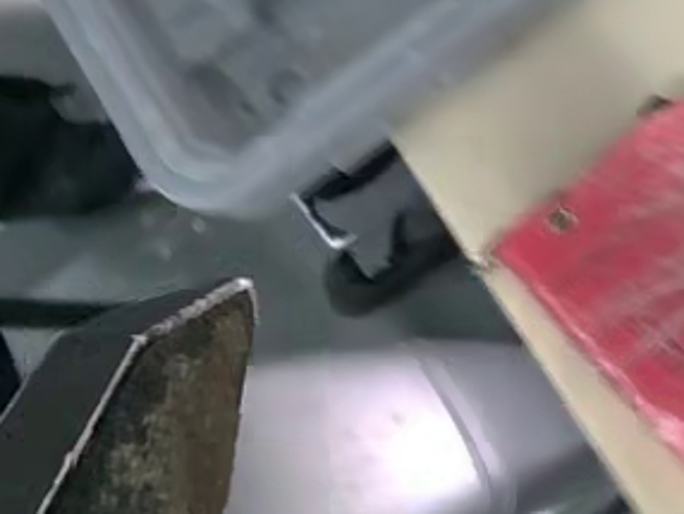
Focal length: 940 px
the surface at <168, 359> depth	0.079 metres
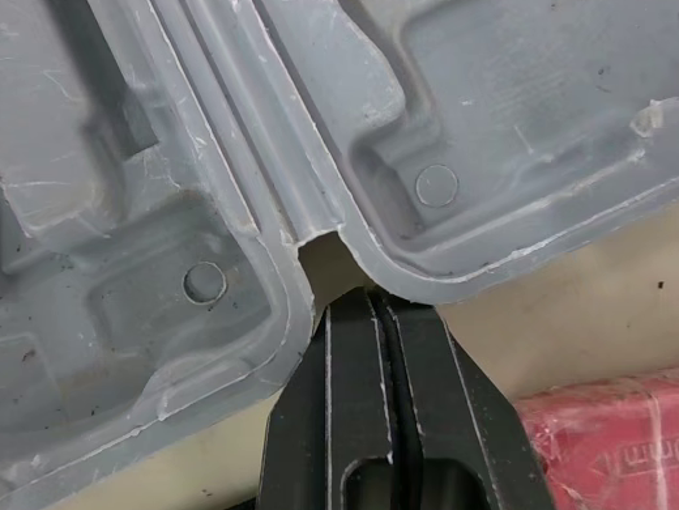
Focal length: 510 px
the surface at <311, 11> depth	0.096 metres
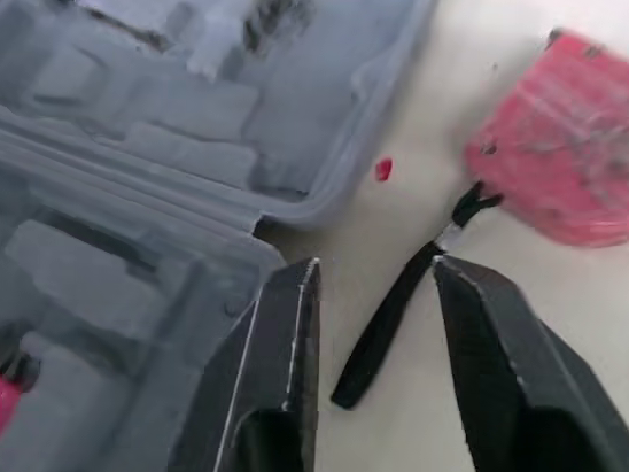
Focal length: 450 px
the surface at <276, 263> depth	0.133 metres
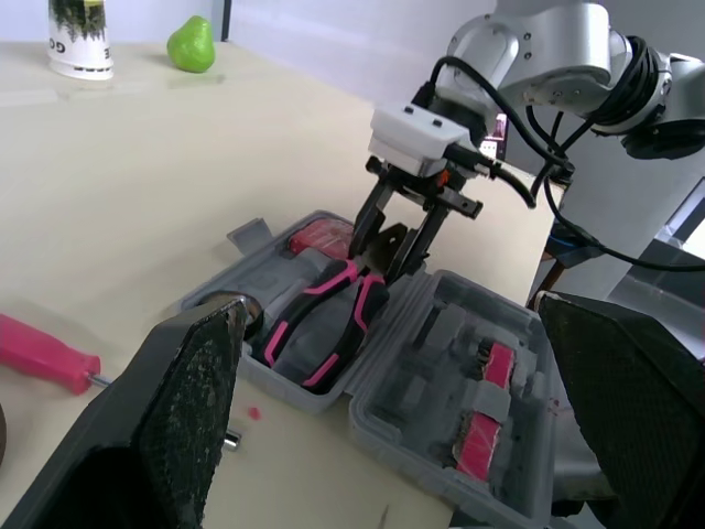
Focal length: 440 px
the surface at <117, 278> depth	0.285 metres
